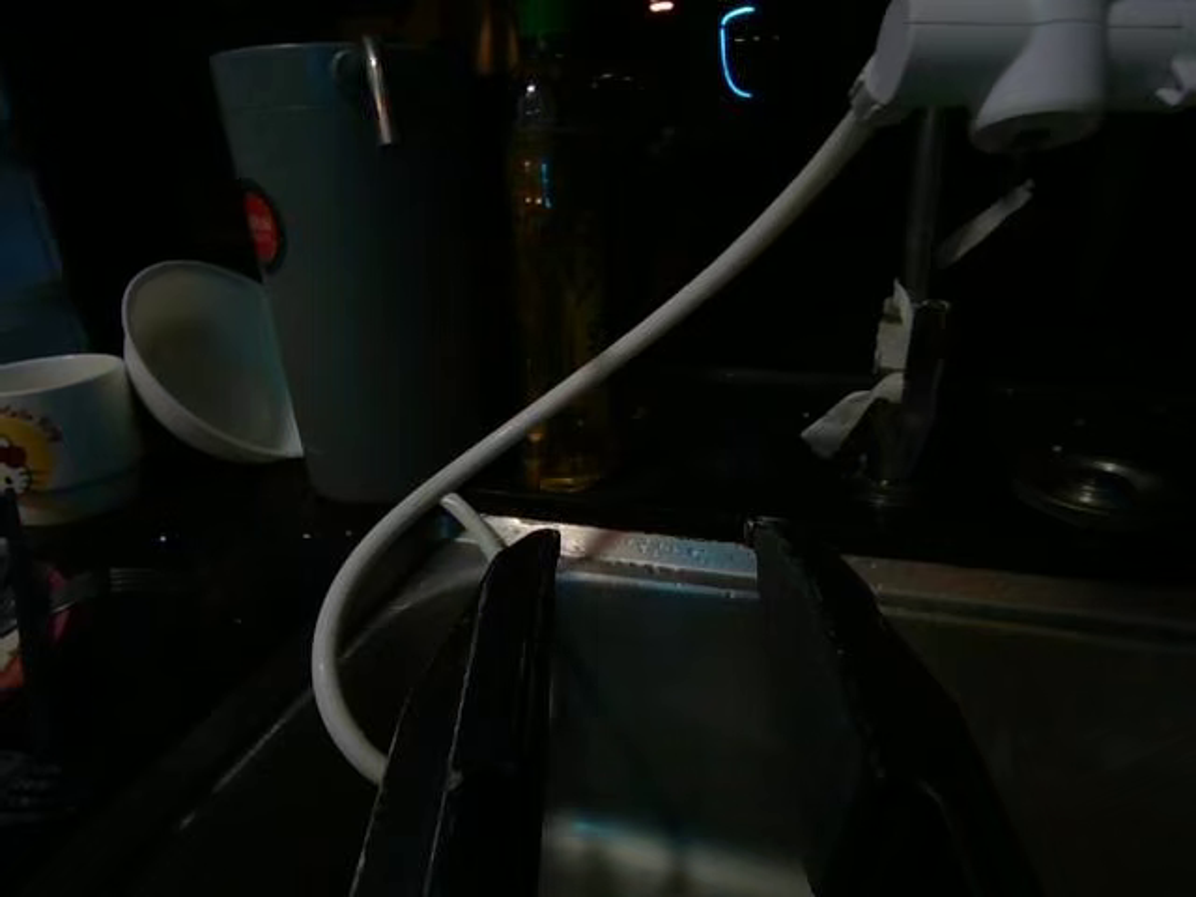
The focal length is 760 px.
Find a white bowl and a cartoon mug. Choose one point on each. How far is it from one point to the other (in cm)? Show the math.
White bowl: pixel (200, 350), depth ~ 48.8 cm
Cartoon mug: pixel (68, 428), depth ~ 40.5 cm
Offset across the image ~ 5.9 cm
Depth offset = 48.8 - 40.5 = 8.3 cm
Straight-line distance = sqrt(offset across the image**2 + depth offset**2) = sqrt(5.9**2 + 8.3**2) = 10.2 cm
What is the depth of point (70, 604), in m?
0.311
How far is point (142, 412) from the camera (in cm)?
44.8
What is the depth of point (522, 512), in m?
0.447
